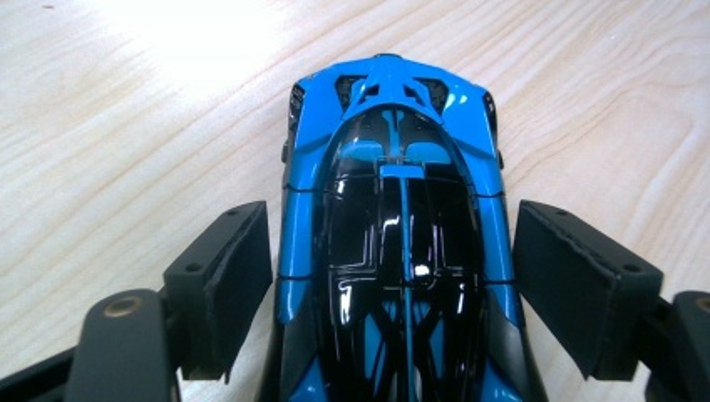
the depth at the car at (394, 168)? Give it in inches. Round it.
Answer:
3 inches
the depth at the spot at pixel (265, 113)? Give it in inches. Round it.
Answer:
6 inches
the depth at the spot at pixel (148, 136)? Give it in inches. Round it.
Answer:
5 inches
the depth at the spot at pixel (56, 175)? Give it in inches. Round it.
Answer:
5 inches
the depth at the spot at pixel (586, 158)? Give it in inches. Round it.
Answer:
6 inches
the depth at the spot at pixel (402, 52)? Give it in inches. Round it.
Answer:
6 inches
